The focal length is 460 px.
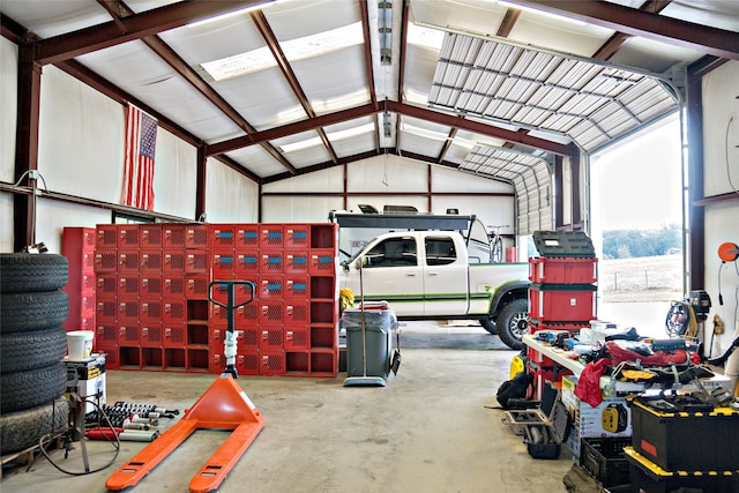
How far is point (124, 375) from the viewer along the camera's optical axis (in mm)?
6137

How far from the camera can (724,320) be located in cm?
567

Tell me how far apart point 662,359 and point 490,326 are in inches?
230

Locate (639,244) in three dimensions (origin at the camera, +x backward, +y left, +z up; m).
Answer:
(-12.76, -7.53, 0.06)

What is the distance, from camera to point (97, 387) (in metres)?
4.25

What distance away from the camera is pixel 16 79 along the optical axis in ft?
19.5

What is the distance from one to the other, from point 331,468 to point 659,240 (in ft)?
49.0

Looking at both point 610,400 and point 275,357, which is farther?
point 275,357

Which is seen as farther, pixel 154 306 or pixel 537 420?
pixel 154 306

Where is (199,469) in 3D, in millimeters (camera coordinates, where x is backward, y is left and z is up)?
(-3334, 1244, -1627)

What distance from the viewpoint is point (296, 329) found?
6188 millimetres

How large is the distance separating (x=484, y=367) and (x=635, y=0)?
5.03 meters

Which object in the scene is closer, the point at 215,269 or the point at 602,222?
the point at 215,269

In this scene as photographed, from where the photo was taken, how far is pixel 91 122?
737 cm

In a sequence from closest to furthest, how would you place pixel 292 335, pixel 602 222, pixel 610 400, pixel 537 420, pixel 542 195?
pixel 610 400
pixel 537 420
pixel 292 335
pixel 602 222
pixel 542 195

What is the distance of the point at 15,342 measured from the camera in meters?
3.17

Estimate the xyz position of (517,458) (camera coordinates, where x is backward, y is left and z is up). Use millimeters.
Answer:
(-3518, -1143, -1637)

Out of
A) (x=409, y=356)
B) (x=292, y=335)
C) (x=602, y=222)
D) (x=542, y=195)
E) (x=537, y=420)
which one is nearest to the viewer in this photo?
(x=537, y=420)

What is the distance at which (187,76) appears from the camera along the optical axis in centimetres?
795

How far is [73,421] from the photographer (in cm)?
367

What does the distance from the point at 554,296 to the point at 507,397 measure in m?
1.17

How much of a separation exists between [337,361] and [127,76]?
234 inches

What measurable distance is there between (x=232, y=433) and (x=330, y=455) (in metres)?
0.90
